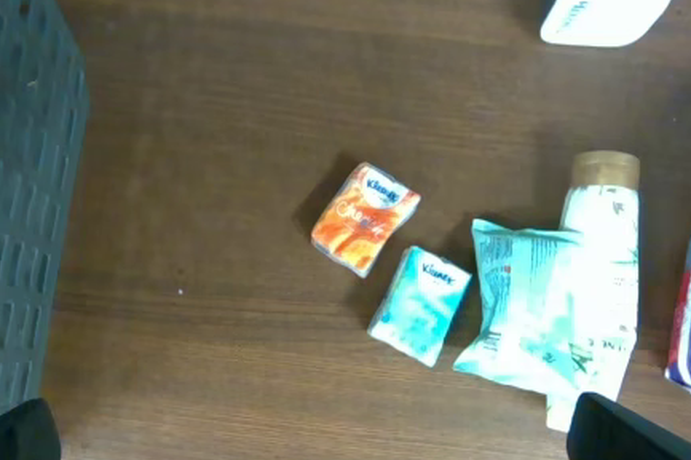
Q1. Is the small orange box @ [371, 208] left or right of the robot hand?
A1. Right

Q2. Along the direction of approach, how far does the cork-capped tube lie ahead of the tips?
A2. 0.304 metres

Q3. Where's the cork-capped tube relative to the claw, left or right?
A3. Right

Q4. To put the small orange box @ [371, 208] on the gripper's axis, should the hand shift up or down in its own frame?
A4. Down

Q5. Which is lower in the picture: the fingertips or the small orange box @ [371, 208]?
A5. The fingertips

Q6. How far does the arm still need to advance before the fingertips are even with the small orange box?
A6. 0.296 metres

